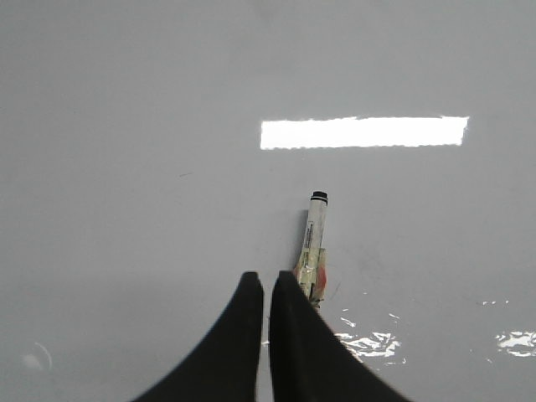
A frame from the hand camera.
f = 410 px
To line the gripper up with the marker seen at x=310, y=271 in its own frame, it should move 37 mm to the right and 111 mm down.
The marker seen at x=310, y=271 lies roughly 223 mm from the fingertips.
